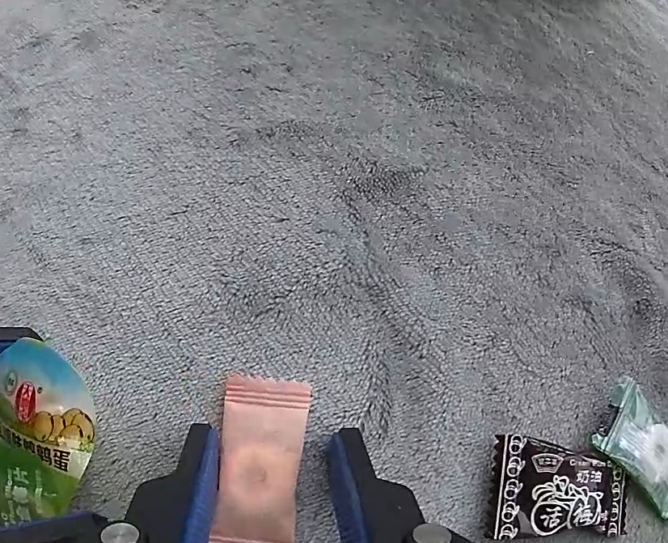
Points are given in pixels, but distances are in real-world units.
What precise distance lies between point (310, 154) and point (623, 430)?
0.128 metres

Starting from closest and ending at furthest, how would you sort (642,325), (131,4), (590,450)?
(590,450), (642,325), (131,4)

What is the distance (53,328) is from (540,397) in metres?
0.142

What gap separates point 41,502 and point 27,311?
0.059 metres

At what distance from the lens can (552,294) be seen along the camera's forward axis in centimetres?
14.5

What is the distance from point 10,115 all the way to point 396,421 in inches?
6.97

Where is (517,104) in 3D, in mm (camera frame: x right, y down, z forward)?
(72, -65, 176)

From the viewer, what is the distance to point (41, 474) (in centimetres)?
9.5

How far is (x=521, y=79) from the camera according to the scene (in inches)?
7.25

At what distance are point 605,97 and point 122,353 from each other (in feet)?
0.703

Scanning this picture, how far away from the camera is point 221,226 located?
14.4 centimetres

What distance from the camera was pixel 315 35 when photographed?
18.3 cm

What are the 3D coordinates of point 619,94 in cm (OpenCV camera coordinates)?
(13.2, -8.2, 19.1)

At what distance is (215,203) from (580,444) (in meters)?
0.131

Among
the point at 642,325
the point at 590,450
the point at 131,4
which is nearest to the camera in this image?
the point at 590,450

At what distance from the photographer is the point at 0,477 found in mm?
95

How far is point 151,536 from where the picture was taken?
0.075 m

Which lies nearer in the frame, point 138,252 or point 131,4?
point 138,252

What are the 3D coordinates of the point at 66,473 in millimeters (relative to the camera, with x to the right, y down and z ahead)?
(-62, 47, 97)

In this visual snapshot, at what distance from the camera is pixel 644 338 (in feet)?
0.467

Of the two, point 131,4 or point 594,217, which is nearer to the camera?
point 594,217

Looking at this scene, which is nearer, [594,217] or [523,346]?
[523,346]

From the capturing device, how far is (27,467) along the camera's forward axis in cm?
9.5
